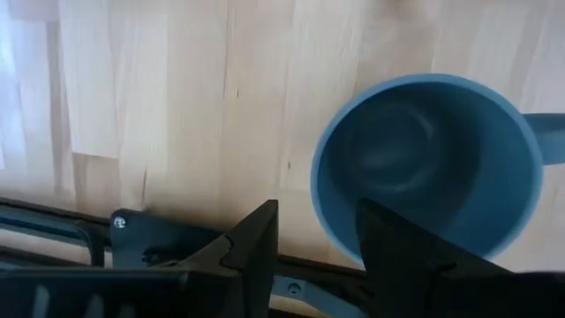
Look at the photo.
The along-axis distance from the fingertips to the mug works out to 7.5 centimeters.
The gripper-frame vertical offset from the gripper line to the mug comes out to 0.2 centimeters up.
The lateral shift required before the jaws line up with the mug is 8.1 centimeters to the right.
